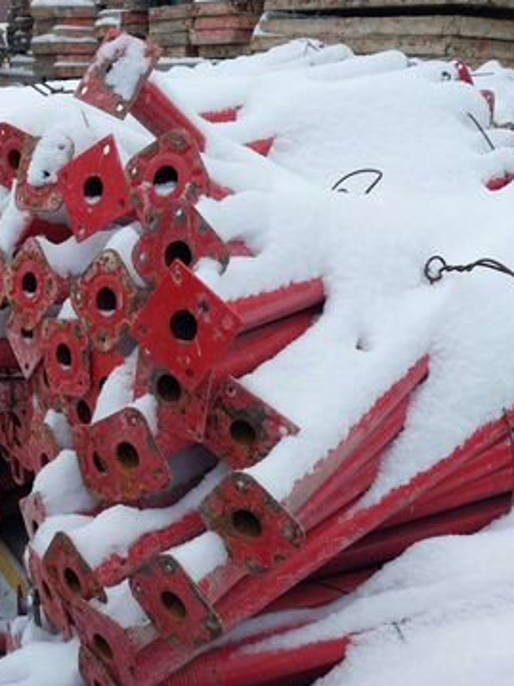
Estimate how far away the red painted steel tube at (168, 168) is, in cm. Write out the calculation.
Edge pixels: (130, 193), (205, 168)
Actual span ≈ 17.4 cm
Span in pixels = √((205 - 130)² + (193 - 168)²) = 79 px
Focal length ≈ 880 px
Depth = focal length · actual span / span in pixels = 880 · 17.4 / 79 = 193.8 cm
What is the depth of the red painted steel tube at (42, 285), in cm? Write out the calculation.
Edge pixels: (38, 237), (26, 333)
Actual span ≈ 23.7 cm
Span in pixels = √((38 - 26)² + (333 - 237)²) = 97 px
Depth = focal length · actual span / span in pixels = 880 · 23.7 / 97 = 215.0 cm
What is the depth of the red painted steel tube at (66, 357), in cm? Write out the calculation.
Edge pixels: (66, 318), (66, 398)
Actual span ≈ 19.1 cm
Span in pixels = 398 - 318 = 80 px
Depth = focal length · actual span / span in pixels = 880 · 19.1 / 80 = 210.1 cm
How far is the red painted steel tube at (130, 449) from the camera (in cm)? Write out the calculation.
Edge pixels: (106, 417), (142, 502)
Actual span ≈ 19.0 cm
Span in pixels = √((142 - 106)² + (502 - 417)²) = 92 px
Depth = focal length · actual span / span in pixels = 880 · 19.0 / 92 = 181.7 cm
